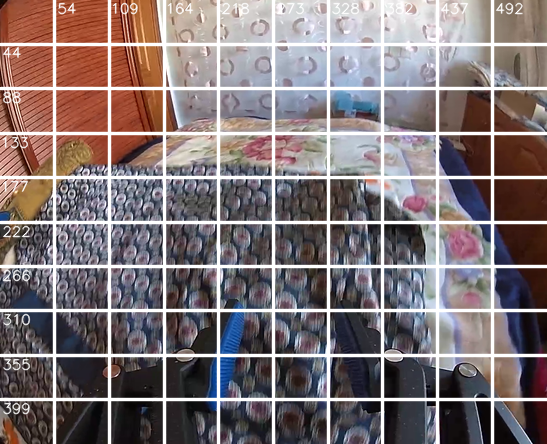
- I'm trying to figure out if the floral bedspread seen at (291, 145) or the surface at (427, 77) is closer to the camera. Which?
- Should be the floral bedspread seen at (291, 145).
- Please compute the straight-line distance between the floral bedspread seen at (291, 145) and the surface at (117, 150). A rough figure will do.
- Looks like 0.9 metres.
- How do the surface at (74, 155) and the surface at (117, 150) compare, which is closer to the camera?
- The surface at (74, 155) is closer to the camera.
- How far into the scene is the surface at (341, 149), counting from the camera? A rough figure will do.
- I'd estimate 1.1 metres.
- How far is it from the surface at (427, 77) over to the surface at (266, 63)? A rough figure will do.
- Close to 1.2 metres.
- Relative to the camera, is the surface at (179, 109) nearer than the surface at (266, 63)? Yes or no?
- No.
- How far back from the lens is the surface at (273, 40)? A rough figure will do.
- Its depth is about 1.6 metres.
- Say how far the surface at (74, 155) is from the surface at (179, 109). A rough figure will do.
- About 2.0 metres.
